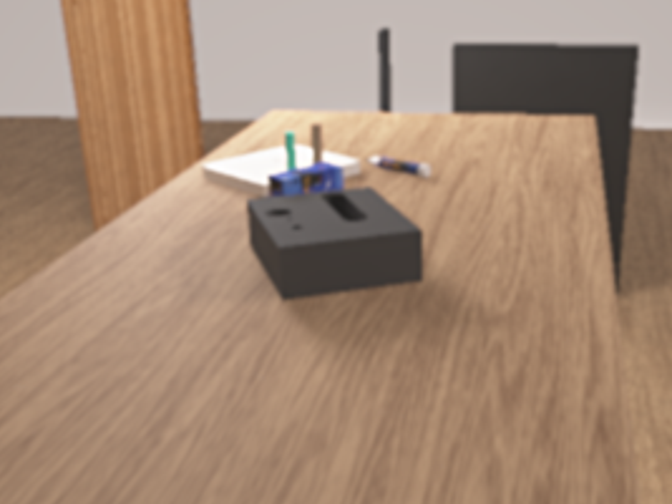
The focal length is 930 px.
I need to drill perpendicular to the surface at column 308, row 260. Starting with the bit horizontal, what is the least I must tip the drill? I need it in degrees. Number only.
0

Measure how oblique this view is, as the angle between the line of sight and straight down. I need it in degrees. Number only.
71

